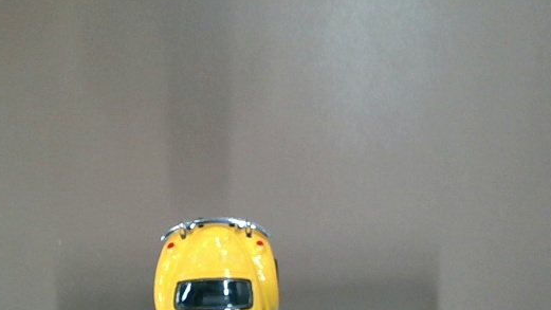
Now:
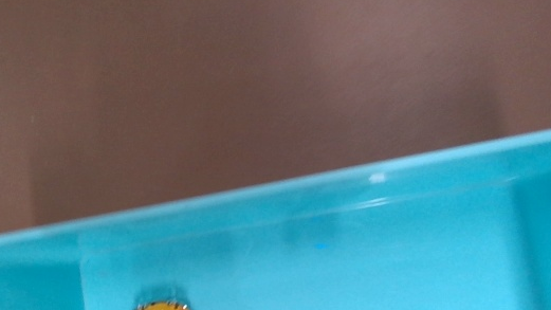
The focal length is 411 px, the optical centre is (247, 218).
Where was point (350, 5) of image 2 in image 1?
[337, 209]
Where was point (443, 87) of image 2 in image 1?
[397, 284]
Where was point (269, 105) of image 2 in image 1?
hidden
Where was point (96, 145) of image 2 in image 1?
[117, 288]
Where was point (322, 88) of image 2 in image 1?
[308, 271]
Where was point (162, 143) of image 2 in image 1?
hidden
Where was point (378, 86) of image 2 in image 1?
[350, 276]
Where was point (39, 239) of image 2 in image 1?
out of view
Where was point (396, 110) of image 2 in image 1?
[361, 296]
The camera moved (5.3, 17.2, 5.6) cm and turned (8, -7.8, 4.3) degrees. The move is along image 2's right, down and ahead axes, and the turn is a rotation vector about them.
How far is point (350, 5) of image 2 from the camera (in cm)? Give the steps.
Same point in image 1: (337, 209)
Lens distortion: small
With the camera's turn undone = (337, 209) rotated by (-8, 7.8, -4.3) degrees = (400, 258)
Shift in y = 258 - 5 = 253 px
Pixels from centre = 258 - 218 = 40 px
Depth = (focal length * move down - pixels from centre * move ahead) / shift = (411 * 17.2 - 40 * 5.6) / 253 = (7069.2 - 224) / 253 = 6845.2 / 253 = 27.1 cm
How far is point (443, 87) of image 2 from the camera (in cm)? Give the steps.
Same point in image 1: (397, 284)
Lens distortion: small
With the camera's turn undone = (397, 284) rotated by (-8, 7.8, -4.3) degrees = (478, 336)
Shift in y = 336 - 87 = 249 px
Pixels from centre = 336 - 218 = 118 px
Depth = (focal length * move down - pixels from centre * move ahead) / shift = (411 * 17.2 - 118 * 5.6) / 249 = (7069.2 - 660.8) / 249 = 6408.4 / 249 = 25.7 cm
